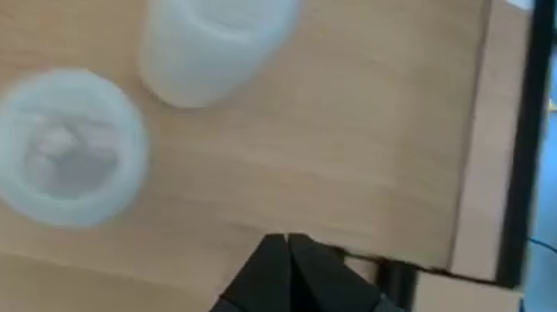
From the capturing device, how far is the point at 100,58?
0.958 ft

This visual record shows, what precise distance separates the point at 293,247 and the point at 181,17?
102 millimetres

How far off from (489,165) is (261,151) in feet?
0.563

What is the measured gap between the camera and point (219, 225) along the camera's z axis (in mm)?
308

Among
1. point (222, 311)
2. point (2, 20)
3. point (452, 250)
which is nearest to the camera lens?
point (222, 311)

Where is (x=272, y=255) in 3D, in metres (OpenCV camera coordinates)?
(-0.001, 0.018, 0.090)

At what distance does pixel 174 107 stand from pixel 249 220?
3.40 inches

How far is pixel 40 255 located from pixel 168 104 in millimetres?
117

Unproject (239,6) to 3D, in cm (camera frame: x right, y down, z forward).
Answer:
(-1.4, -5.1, 17.0)

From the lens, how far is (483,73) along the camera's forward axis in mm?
370

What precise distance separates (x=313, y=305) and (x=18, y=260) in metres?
0.242

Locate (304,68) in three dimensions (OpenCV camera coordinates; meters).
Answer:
(0.017, -0.059, 0.335)

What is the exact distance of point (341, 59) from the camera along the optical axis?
0.344 m

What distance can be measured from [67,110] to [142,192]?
0.317ft

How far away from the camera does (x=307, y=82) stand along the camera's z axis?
1.098 ft

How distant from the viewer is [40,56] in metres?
0.281

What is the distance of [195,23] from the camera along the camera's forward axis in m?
0.164

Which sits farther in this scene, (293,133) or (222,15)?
(293,133)

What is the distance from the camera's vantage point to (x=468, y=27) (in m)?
0.376

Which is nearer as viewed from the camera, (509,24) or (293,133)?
(293,133)

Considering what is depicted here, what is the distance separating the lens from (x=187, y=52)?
187 millimetres

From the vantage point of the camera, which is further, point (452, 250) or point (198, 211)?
point (452, 250)

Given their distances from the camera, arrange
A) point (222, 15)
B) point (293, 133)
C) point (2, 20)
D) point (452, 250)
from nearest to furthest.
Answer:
point (222, 15) → point (2, 20) → point (293, 133) → point (452, 250)
